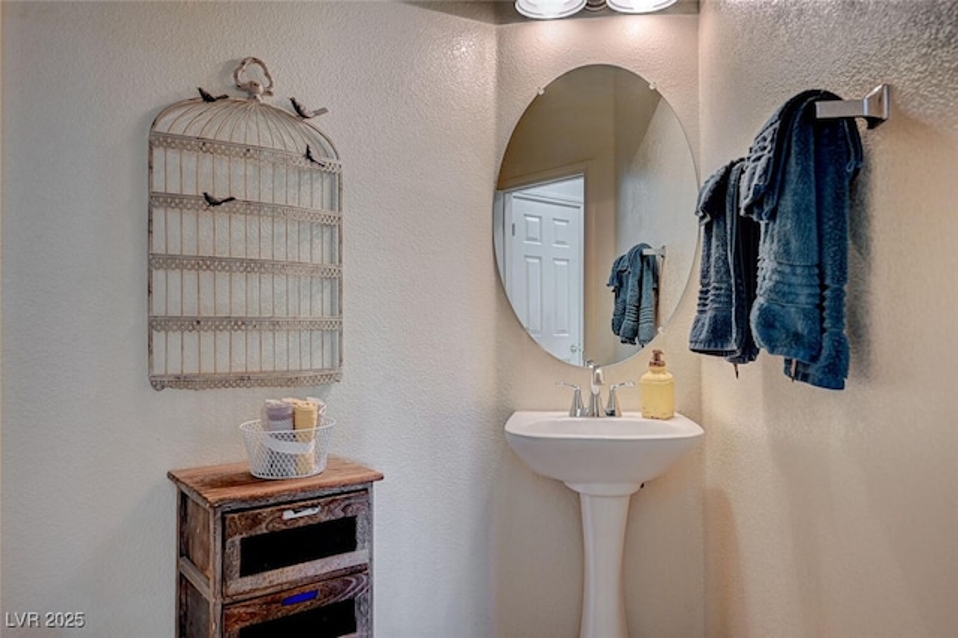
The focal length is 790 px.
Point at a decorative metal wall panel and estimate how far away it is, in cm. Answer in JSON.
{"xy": [244, 244], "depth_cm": 181.3}
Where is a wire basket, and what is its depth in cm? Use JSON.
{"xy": [286, 450], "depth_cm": 163.5}
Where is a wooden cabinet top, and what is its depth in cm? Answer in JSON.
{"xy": [265, 490], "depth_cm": 156.8}
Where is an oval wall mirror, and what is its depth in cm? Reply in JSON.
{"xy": [595, 214], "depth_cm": 215.9}
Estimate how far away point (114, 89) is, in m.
1.683
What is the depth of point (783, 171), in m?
1.407
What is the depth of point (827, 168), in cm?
140.4
